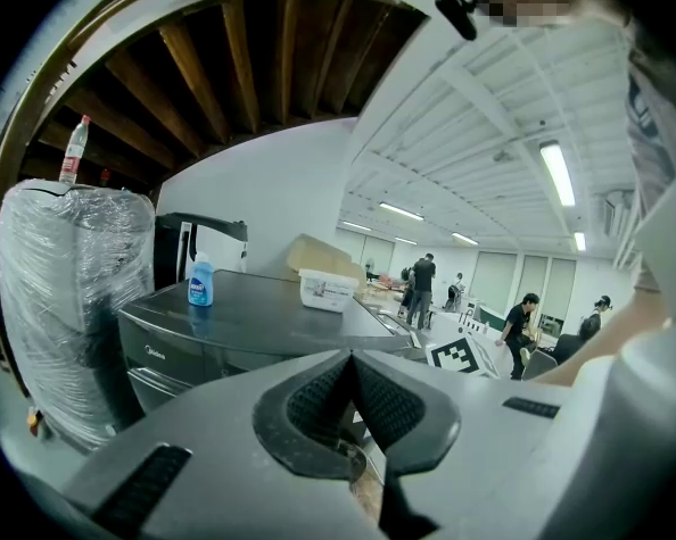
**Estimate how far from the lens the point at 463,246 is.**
4.36m

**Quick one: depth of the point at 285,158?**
1.37m

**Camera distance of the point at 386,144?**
1.91m

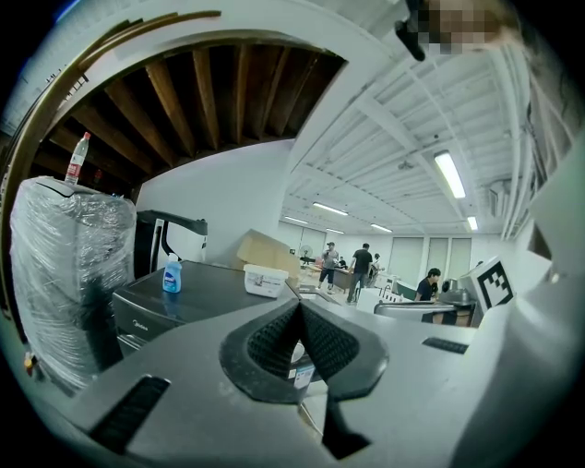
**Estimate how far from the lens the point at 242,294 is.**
0.46m

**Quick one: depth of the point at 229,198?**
1.51m

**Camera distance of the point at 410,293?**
3.48m

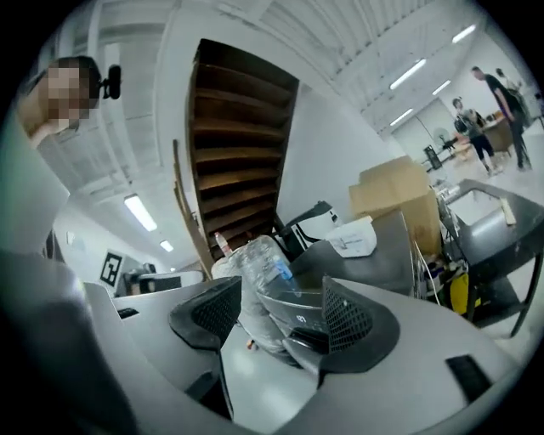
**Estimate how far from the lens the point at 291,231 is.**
1.42m

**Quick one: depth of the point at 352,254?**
0.36m

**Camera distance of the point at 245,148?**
1.31m

